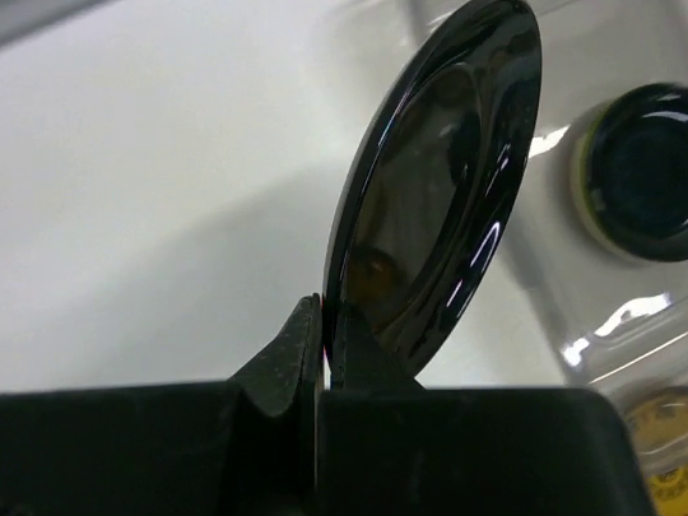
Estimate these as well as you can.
Depth of the black plate at (442,186) from the viewer?
(a) 0.18 m
(b) 0.02 m
(c) 0.05 m
(d) 0.09 m

(a) 0.18 m

Depth of pixel (379,302) from the viewer?
(a) 0.17 m
(b) 0.32 m
(c) 0.60 m
(d) 0.09 m

(a) 0.17 m

Depth of pixel (576,407) from the viewer?
(a) 0.03 m
(b) 0.01 m
(c) 0.02 m

(a) 0.03 m

Depth of pixel (15,8) from the viewer?
(a) 0.39 m
(b) 0.09 m
(c) 0.19 m

(a) 0.39 m

